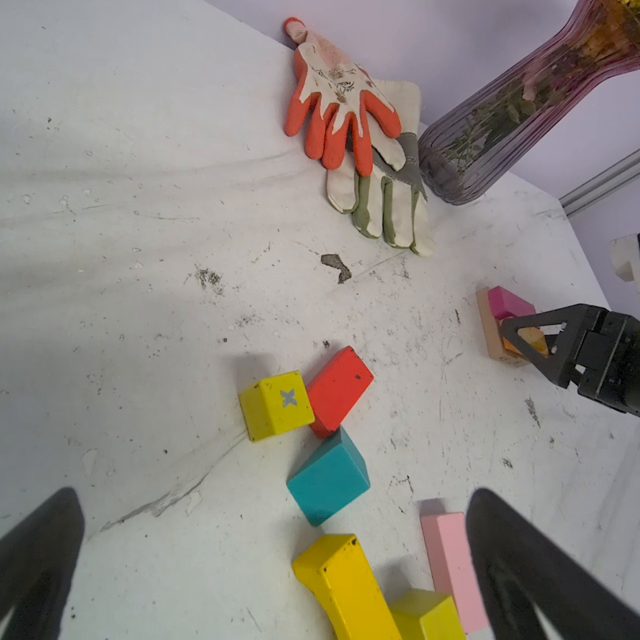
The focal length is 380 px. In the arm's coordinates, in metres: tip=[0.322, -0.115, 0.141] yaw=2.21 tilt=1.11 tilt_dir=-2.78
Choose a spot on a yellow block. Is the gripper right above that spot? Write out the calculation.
Yellow block: pixel (331, 567)
Spot straight below the gripper: (150, 538)
Gap right in the picture: about 0.085 m
Gap up in the picture: about -0.012 m
Picture right, in the arm's axes = (cos(yaw), sin(yaw)) = (cos(2.21), sin(2.21)) = (-0.597, 0.803)
Picture up, in the arm's axes = (-sin(yaw), cos(yaw)) = (-0.803, -0.597)
Move = gap right * picture right + gap up * picture up = 0.085 * (-0.597, 0.803) + (-0.012) * (-0.803, -0.597) = (-0.041, 0.075) m
Target = tip + move = (0.322, -0.115) + (-0.041, 0.075) = (0.281, -0.040) m
Length of the move = sqrt((-0.041)^2 + 0.075^2) = 0.085 m
Lined up (within 0.02 m)? 0.085 >= 0.02, so no
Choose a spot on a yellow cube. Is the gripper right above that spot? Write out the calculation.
Yellow cube: pixel (275, 401)
Spot straight below the gripper: (150, 538)
Gap right in the picture: about 0.051 m
Gap up in the picture: about 0.060 m
Picture right, in the arm's axes = (cos(yaw), sin(yaw)) = (cos(2.21), sin(2.21)) = (-0.597, 0.803)
Picture up, in the arm's axes = (-sin(yaw), cos(yaw)) = (-0.803, -0.597)
Move = gap right * picture right + gap up * picture up = 0.051 * (-0.597, 0.803) + 0.060 * (-0.803, -0.597) = (-0.079, 0.005) m
Target = tip + move = (0.322, -0.115) + (-0.079, 0.005) = (0.243, -0.110) m
Length of the move = sqrt((-0.079)^2 + 0.005^2) = 0.079 m
Lined up (within 0.02 m)? 0.079 >= 0.02, so no
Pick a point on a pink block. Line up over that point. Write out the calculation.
Pink block: pixel (442, 527)
Spot straight below the gripper: (150, 538)
Gap right in the picture: about 0.189 m
Gap up in the picture: about 0.006 m
Picture right, in the arm's axes = (cos(yaw), sin(yaw)) = (cos(2.21), sin(2.21)) = (-0.597, 0.803)
Picture up, in the arm's axes = (-sin(yaw), cos(yaw)) = (-0.803, -0.597)
Move = gap right * picture right + gap up * picture up = 0.189 * (-0.597, 0.803) + 0.006 * (-0.803, -0.597) = (-0.118, 0.148) m
Target = tip + move = (0.322, -0.115) + (-0.118, 0.148) = (0.204, 0.033) m
Length of the move = sqrt((-0.118)^2 + 0.148^2) = 0.189 m
Lined up to begin with (within 0.02 m)? 0.189 >= 0.02, so no
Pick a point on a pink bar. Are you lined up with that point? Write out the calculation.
Pink bar: pixel (506, 304)
Spot straight below the gripper: (150, 538)
Gap right in the picture: about 0.324 m
Gap up in the picture: about 0.196 m
Picture right, in the arm's axes = (cos(yaw), sin(yaw)) = (cos(2.21), sin(2.21)) = (-0.597, 0.803)
Picture up, in the arm's axes = (-sin(yaw), cos(yaw)) = (-0.803, -0.597)
Move = gap right * picture right + gap up * picture up = 0.324 * (-0.597, 0.803) + 0.196 * (-0.803, -0.597) = (-0.351, 0.143) m
Target = tip + move = (0.322, -0.115) + (-0.351, 0.143) = (-0.029, 0.028) m
Length of the move = sqrt((-0.351)^2 + 0.143^2) = 0.379 m
Lined up (within 0.02 m)? 0.379 >= 0.02, so no
